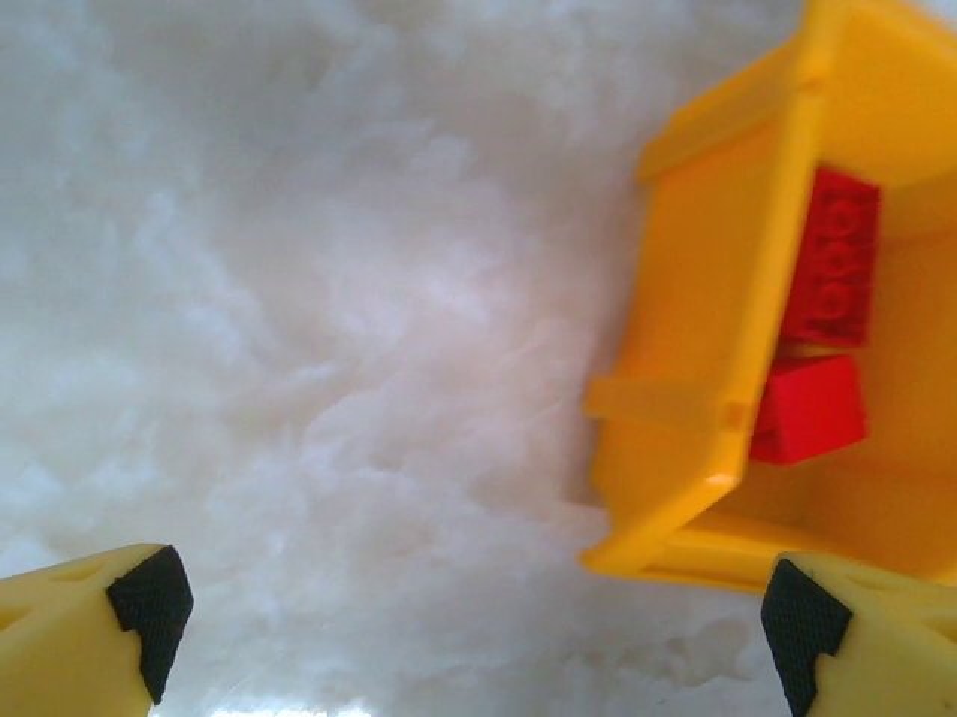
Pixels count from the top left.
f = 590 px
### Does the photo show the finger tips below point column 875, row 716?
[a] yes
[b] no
b

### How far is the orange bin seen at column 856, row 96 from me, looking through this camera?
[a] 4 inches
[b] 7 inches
b

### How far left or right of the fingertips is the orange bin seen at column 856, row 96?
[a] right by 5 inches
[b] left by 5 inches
a

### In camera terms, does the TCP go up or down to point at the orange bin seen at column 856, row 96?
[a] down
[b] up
b

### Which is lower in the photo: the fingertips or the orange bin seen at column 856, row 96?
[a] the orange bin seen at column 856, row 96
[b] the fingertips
b

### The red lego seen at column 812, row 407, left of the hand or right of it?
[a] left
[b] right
b

